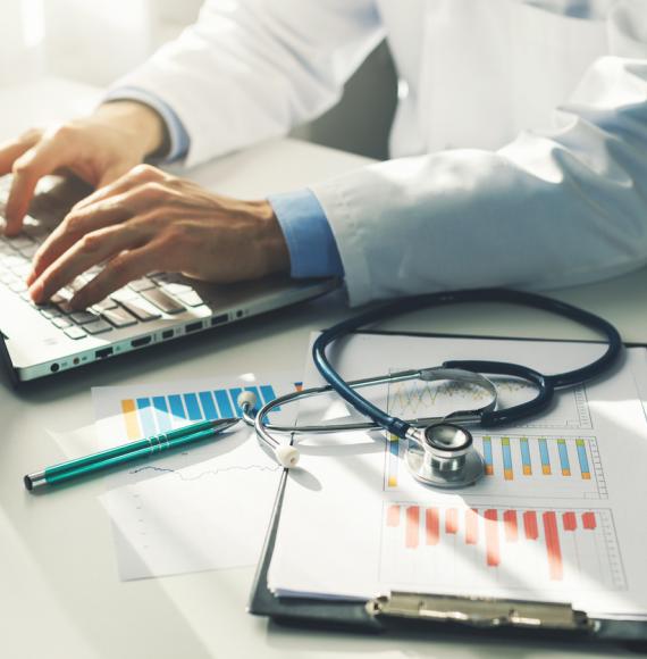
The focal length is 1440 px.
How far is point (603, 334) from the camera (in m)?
1.045
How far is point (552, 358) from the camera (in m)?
1.002
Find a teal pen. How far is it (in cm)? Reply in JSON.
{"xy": [127, 452], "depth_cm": 89.7}
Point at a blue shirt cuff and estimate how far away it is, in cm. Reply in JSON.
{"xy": [307, 235], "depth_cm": 107.4}
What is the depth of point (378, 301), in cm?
109.8
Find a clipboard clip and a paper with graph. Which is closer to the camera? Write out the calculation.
Clipboard clip: at (479, 612), depth ≈ 77.1 cm
Paper with graph: at (187, 481), depth ≈ 88.3 cm
Comparison: 77.1 < 88.3
Closer to the camera: clipboard clip
